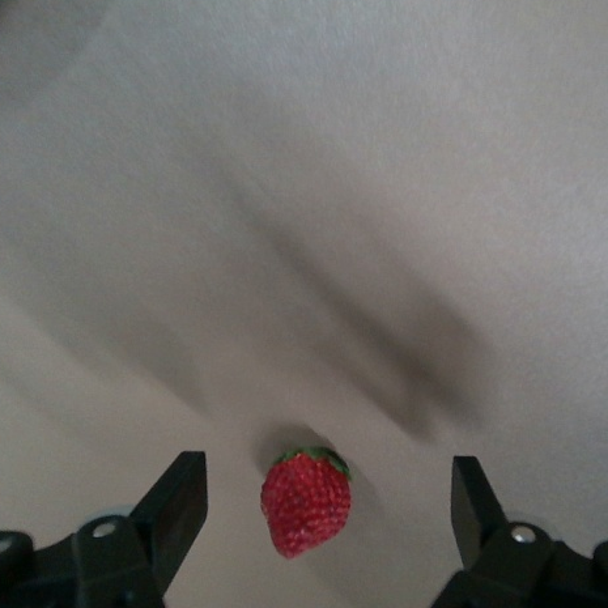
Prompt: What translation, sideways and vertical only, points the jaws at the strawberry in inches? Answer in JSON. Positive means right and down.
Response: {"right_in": -0.3, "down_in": 0.2}

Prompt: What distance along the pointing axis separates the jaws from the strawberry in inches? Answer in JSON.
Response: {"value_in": 0.4}

